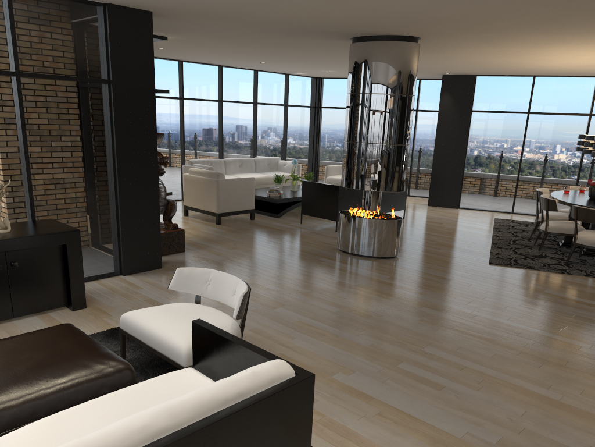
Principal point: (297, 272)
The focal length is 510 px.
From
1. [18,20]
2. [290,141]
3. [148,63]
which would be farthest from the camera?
[290,141]

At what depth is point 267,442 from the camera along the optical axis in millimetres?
1999

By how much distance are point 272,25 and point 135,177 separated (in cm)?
229

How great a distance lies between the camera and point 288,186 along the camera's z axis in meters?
10.9

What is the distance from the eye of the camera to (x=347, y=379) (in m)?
3.64

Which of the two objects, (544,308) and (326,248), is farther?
(326,248)

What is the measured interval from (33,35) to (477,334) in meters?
4.78

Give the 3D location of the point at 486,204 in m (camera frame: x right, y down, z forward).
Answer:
(4.05, -1.46, 11.02)

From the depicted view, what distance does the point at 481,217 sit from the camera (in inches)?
402

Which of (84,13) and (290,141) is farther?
(290,141)

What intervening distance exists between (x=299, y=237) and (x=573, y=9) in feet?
14.9

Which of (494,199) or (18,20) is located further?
(494,199)

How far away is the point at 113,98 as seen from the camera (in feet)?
16.9

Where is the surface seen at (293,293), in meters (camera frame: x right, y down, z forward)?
(-0.04, 0.22, 5.37)

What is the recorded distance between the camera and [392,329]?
4556 mm

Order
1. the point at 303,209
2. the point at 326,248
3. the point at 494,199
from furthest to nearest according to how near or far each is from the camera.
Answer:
the point at 494,199 → the point at 303,209 → the point at 326,248

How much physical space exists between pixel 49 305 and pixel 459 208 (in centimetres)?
893

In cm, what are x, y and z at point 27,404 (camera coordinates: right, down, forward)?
(-128, 62, 243)

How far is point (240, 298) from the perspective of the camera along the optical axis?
329cm

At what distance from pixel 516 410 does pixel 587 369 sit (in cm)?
102

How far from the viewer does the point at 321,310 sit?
4926 millimetres

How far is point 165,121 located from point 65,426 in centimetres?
895

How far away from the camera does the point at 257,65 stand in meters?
10.4
